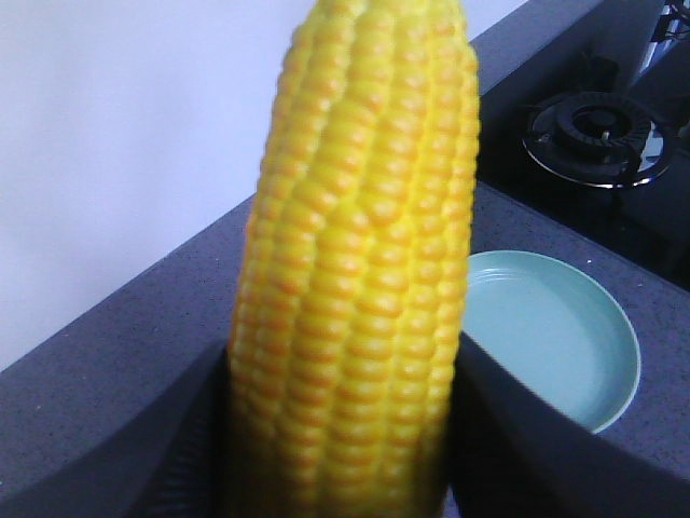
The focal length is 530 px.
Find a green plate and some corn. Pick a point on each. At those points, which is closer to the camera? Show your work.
Green plate: pixel (542, 317), depth ≈ 52.3 cm
Corn: pixel (343, 345), depth ≈ 9.1 cm
Depths: 9.1 < 52.3
Closer: corn
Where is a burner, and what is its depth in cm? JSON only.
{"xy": [595, 139], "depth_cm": 64.7}
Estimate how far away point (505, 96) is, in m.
0.76
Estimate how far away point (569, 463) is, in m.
0.07
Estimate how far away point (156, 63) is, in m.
0.51
